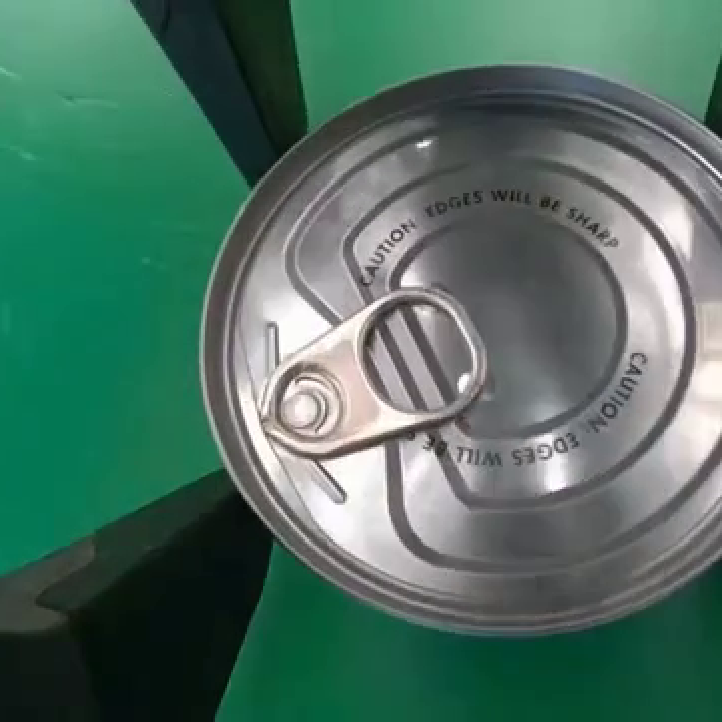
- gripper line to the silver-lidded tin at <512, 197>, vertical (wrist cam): Up: 4.7 cm
